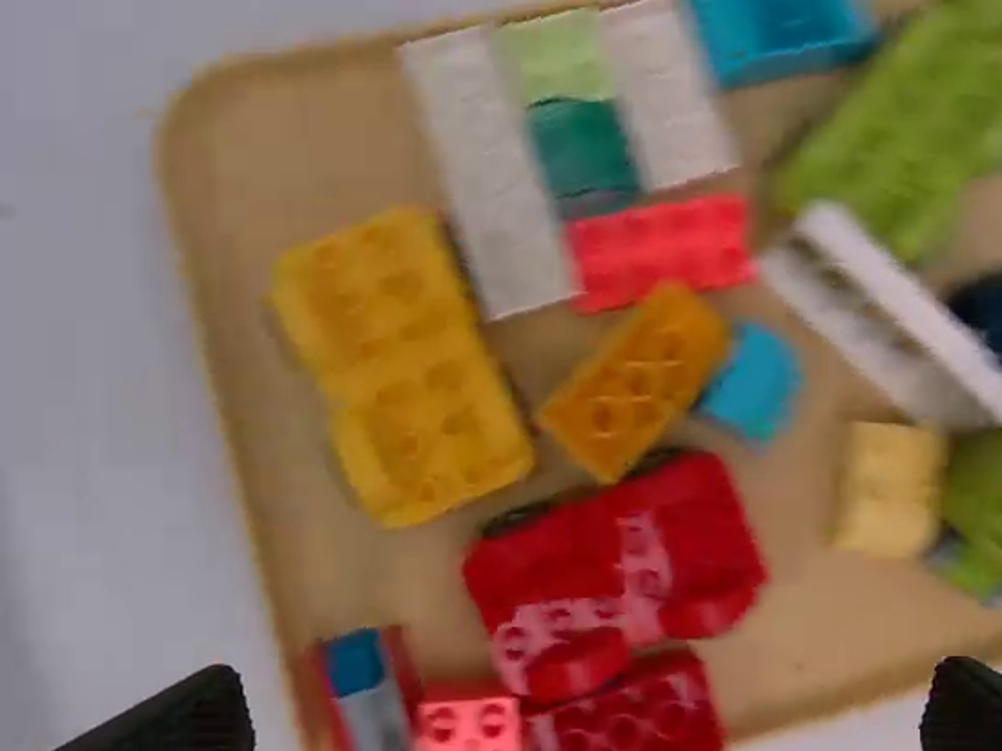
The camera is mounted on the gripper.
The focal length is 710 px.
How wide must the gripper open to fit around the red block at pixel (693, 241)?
about 2.5 centimetres
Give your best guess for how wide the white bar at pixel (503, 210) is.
about 3.0 centimetres
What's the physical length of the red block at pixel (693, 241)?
about 5.9 centimetres
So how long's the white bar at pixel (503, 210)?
about 9.6 centimetres
